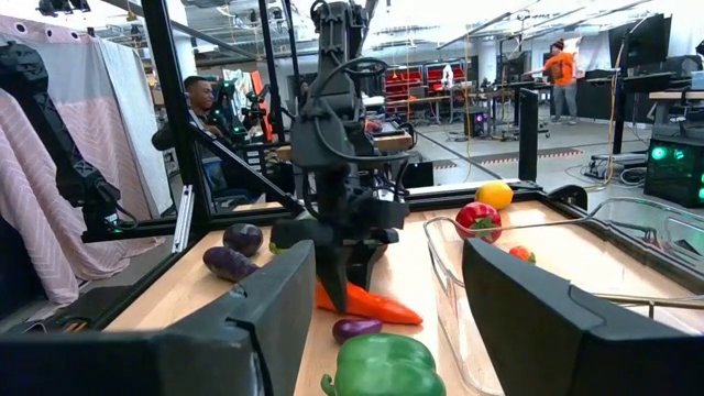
**Question:** To focus on the green pepper at (385, 361) instead of the carrot at (367, 304), should a photographer set the lens farther or nearer?
**Answer:** nearer

**Question:** Which fits the blank to make this false, farther from or closer to: 'the green pepper at (385, 361) is ___ the camera than the tiny eggplant at (343, 329)'?
**Answer:** farther from

